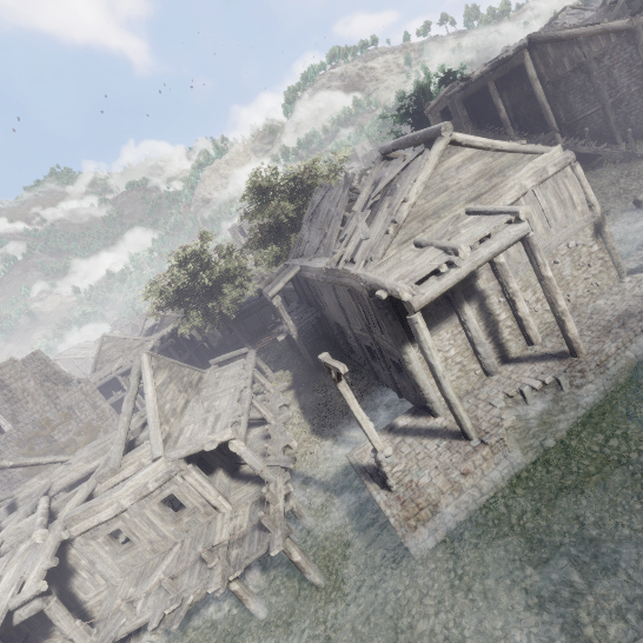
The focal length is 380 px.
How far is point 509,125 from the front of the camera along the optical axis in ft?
84.3

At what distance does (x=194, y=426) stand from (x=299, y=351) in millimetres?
10727

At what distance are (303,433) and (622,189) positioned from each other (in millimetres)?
22694

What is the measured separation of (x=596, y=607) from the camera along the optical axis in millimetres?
7648

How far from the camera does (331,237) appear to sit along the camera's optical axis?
19.7 m

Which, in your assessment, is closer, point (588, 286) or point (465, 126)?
point (588, 286)

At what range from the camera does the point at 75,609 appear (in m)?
13.8

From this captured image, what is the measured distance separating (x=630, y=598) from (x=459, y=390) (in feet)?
23.9

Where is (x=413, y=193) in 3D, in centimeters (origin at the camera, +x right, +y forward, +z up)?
(306, 1253, 420)

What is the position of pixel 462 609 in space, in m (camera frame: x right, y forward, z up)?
(3.45, 9.00, -7.06)

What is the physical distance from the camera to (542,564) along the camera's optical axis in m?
8.88

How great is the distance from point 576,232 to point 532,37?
18223 millimetres

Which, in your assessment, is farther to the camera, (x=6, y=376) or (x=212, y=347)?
(x=212, y=347)

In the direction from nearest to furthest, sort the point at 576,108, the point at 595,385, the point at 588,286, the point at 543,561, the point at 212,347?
the point at 543,561, the point at 595,385, the point at 588,286, the point at 576,108, the point at 212,347

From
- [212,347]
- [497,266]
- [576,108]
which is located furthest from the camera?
[212,347]

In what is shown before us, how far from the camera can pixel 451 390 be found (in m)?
11.3

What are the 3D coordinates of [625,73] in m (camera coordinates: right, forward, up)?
(18.43, 23.02, 14.96)

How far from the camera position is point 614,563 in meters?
8.12

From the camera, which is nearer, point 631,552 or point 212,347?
point 631,552

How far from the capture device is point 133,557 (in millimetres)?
13739

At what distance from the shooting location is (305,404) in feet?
69.4

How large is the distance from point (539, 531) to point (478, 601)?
236cm

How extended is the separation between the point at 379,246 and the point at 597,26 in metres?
23.2
